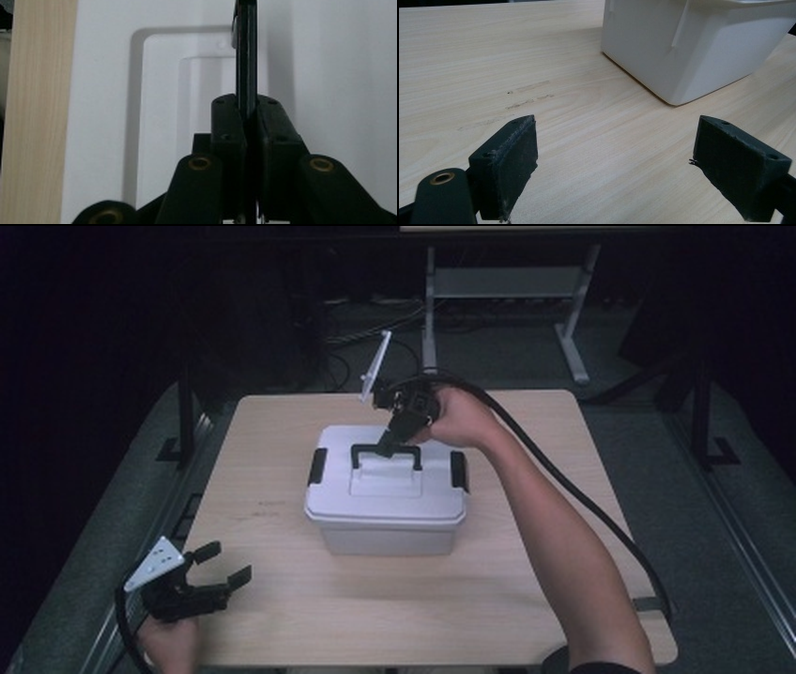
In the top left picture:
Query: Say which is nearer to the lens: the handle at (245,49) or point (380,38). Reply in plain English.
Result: Comparing the handle at (245,49) with point (380,38), the nearer to the camera is the handle at (245,49).
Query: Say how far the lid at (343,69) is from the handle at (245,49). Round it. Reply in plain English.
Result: The estimated distance from the handle at (245,49) to the lid at (343,69) is 6 centimeters.
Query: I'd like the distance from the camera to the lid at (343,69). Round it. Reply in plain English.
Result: The camera is separated from the lid at (343,69) by 12 centimeters.
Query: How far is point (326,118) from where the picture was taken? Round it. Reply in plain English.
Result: In camera coordinates, point (326,118) has a depth of 12 centimeters.
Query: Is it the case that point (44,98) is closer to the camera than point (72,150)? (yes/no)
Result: No
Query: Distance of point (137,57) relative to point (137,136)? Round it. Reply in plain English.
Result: A straight line from point (137,136) to point (137,57) would be 4 centimeters long.
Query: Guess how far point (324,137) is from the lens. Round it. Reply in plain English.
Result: The z-distance from the camera to point (324,137) is 12 centimeters.
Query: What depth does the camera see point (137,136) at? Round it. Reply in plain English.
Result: The distance between the lens and point (137,136) is 14 centimeters.
